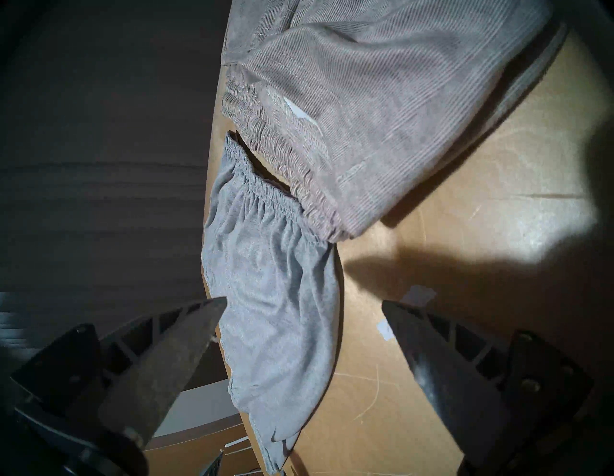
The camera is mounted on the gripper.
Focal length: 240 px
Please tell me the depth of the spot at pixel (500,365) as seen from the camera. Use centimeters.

About 5.3 cm.

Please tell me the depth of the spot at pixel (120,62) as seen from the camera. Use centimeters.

About 62.9 cm.

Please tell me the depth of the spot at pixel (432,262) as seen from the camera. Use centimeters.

About 10.3 cm.

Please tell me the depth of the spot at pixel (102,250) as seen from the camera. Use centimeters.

About 105.7 cm.

